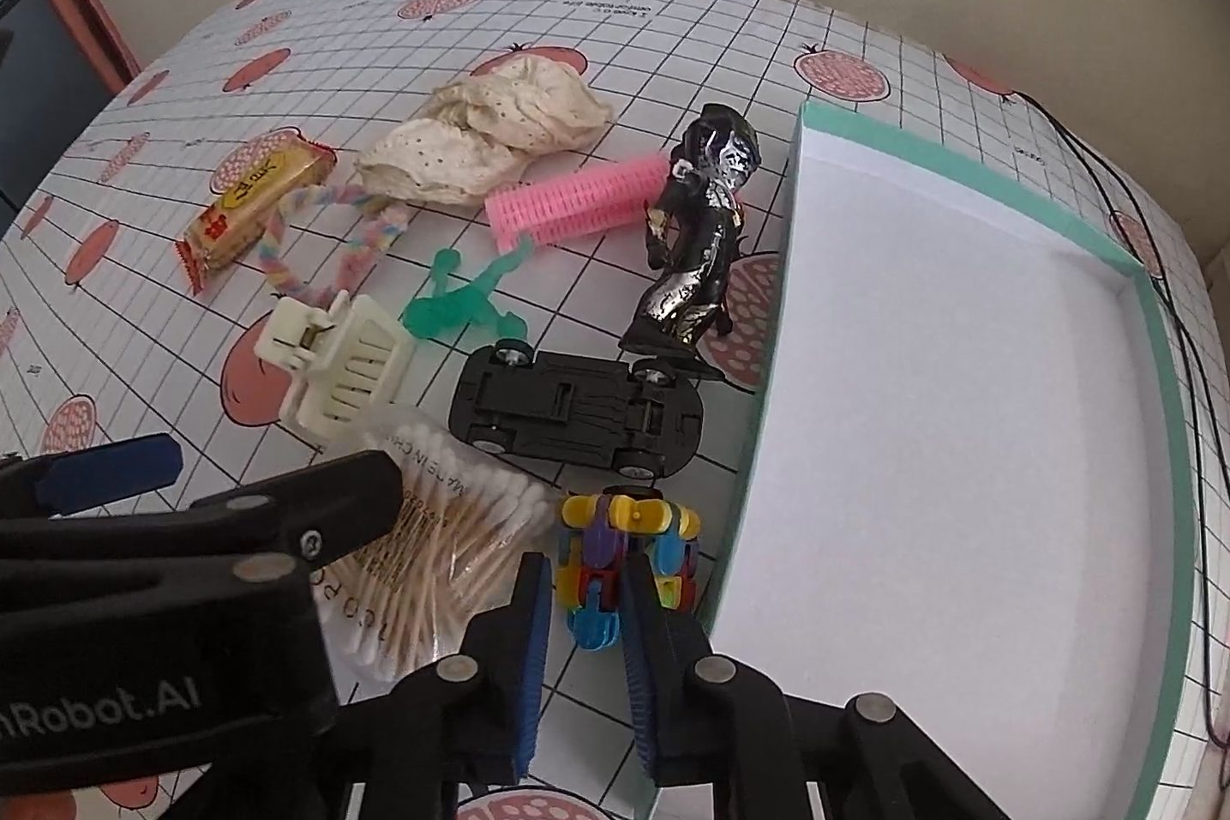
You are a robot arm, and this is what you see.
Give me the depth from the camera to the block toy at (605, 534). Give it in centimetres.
It's about 12.9 cm away.
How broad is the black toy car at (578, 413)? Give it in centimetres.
Approximately 3.4 cm.
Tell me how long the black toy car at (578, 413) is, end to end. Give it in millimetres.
Somewhere around 77 mm.
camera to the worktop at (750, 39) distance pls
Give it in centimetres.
Maybe 26.9 cm.
